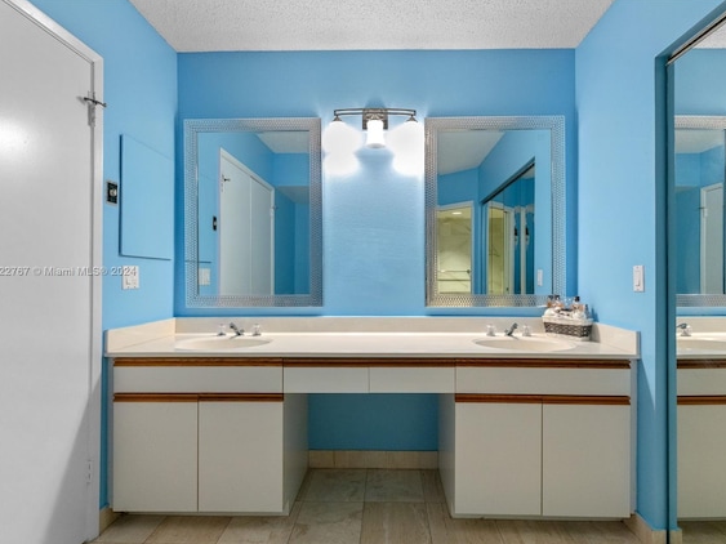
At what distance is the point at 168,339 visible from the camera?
2.40 meters

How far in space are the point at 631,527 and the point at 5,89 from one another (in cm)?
293

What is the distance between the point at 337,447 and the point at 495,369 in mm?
1174

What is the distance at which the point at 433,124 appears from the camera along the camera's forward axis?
2566 mm

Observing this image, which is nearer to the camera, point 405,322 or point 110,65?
point 110,65

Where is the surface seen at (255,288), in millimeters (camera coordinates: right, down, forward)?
(-618, 94, 2640)

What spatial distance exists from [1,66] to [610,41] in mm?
2472

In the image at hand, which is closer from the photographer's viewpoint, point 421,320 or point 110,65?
point 110,65

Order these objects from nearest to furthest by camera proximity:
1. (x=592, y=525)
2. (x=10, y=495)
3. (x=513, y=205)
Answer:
(x=10, y=495)
(x=592, y=525)
(x=513, y=205)

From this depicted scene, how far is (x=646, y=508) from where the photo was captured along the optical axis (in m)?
1.82

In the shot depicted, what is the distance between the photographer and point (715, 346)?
1550 mm

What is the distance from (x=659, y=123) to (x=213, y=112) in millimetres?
2281

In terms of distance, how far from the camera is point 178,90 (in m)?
2.68

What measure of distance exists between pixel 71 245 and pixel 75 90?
0.61m

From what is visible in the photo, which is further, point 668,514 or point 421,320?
point 421,320

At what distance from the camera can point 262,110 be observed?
8.69 ft

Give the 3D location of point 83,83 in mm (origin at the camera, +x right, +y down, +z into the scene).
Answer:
(-1126, -762, 1866)

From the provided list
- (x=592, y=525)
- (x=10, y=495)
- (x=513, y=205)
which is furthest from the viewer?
(x=513, y=205)

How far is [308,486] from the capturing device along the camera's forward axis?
241cm

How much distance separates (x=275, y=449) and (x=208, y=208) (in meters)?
1.42

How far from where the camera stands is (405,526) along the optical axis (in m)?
2.00

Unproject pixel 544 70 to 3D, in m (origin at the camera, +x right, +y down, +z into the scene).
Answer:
(1.05, -1.16, 2.55)

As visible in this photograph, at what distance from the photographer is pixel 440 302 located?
8.44ft
